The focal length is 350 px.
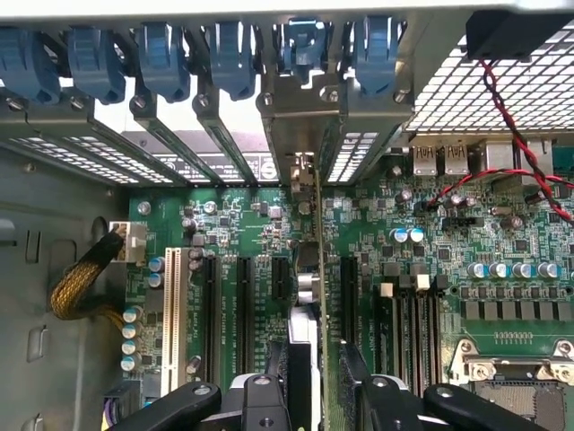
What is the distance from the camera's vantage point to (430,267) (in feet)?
0.690

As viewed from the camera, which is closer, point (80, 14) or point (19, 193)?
point (80, 14)

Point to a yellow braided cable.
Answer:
[85,279]

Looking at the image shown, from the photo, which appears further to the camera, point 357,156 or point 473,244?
point 473,244

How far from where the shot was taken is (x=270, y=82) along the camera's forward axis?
110 millimetres

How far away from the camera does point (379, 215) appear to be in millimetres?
215

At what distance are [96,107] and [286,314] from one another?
148 millimetres

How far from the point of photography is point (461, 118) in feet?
0.543

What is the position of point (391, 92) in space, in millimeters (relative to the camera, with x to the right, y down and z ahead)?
(32, -39, 107)

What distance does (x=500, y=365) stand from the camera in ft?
0.658

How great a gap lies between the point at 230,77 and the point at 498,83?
0.100 metres

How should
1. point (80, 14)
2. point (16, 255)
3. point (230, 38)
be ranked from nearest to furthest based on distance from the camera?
point (80, 14) < point (230, 38) < point (16, 255)

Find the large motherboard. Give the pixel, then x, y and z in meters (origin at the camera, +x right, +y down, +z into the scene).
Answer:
(448, 225), at (0.096, 0.004, 0.208)

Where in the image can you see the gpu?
[311, 270]

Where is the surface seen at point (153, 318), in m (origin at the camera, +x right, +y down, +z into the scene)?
(-0.080, 0.059, 0.212)

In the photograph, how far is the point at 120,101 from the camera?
0.359 feet

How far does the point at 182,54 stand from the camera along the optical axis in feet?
0.336

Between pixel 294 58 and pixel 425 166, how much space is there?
0.123 m

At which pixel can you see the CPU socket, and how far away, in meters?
[511, 374], 0.200 meters

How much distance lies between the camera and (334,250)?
0.701 ft

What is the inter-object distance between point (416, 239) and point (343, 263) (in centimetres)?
4.5
